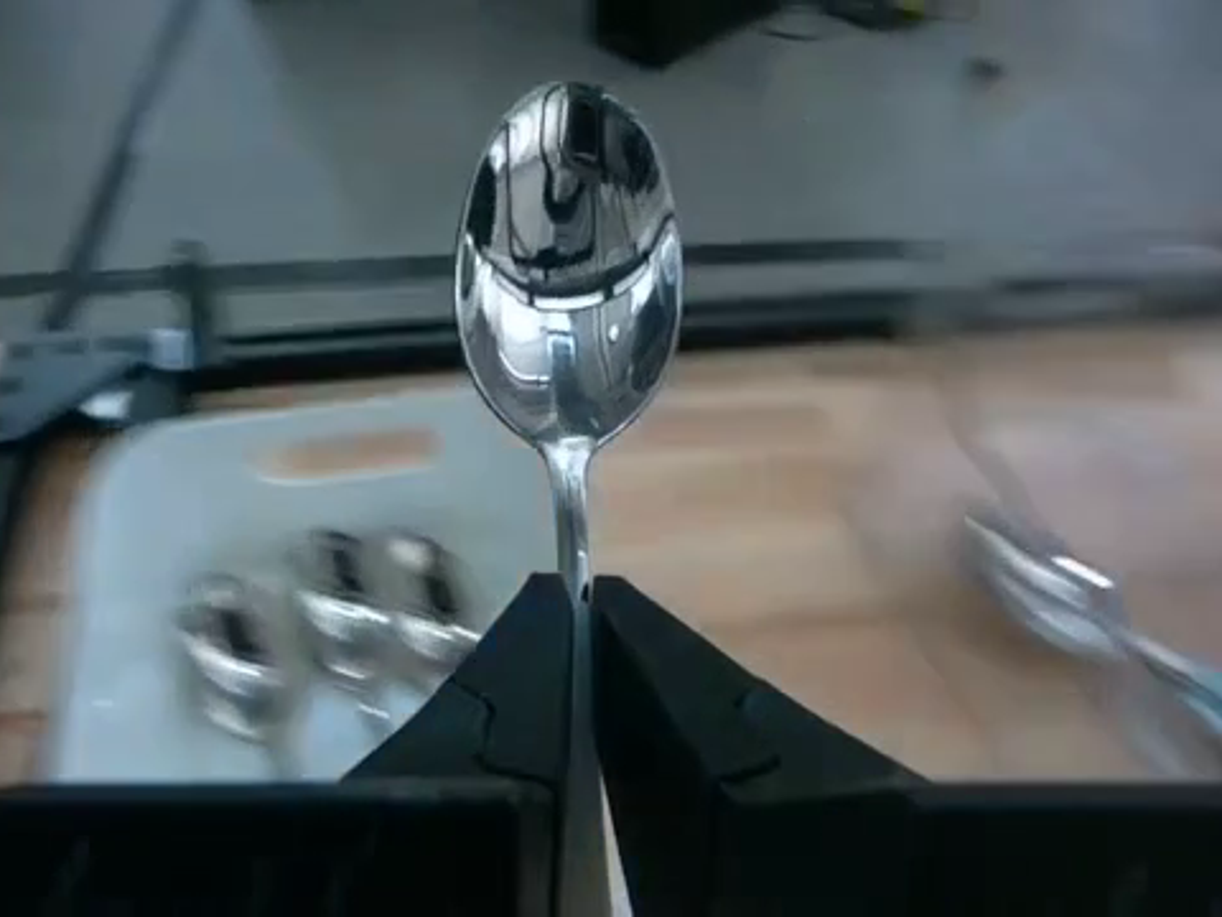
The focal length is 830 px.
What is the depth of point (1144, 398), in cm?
37.3
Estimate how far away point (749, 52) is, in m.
2.380
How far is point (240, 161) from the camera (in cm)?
196.4
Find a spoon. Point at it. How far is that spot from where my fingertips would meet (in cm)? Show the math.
Where the fingertips would meet: pixel (580, 610), depth ≈ 11.0 cm
Spoon: pixel (566, 233), depth ≈ 11.3 cm
Forward = object depth - fingertip depth = 11.3 - 11.0 = 0.3 cm
Right of the fingertips ≈ -0.2 cm
Down from the fingertips ≈ -5.1 cm
Distance = √(forward² + right² + down²) = √(0.3² + (-0.2)² + (-5.1)²) = 5.1 cm
